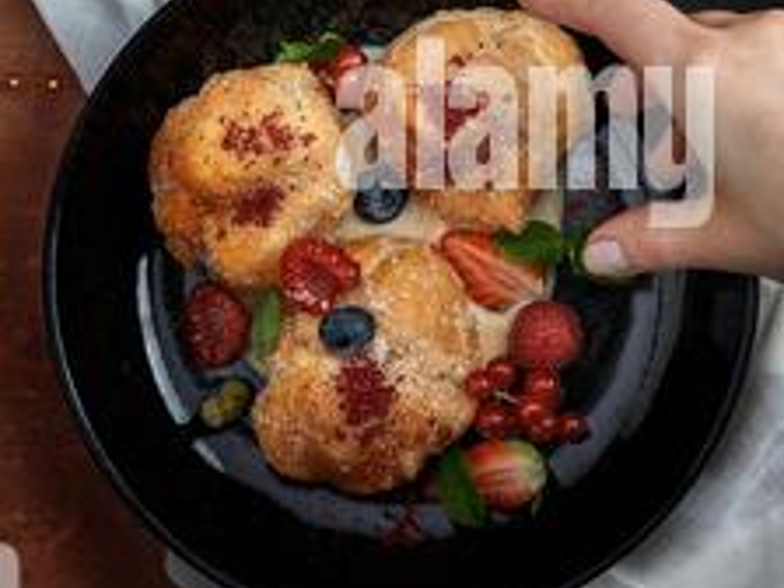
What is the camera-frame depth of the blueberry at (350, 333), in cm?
91.6
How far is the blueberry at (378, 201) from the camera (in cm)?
96.7
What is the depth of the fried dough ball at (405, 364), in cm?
92.4
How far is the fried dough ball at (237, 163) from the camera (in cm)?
94.0
